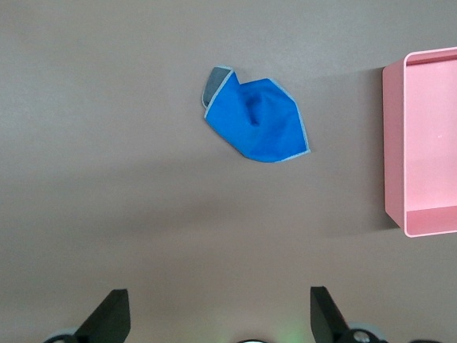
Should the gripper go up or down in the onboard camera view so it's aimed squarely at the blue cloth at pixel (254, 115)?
up

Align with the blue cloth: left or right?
right

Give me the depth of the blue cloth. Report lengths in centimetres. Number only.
56.7

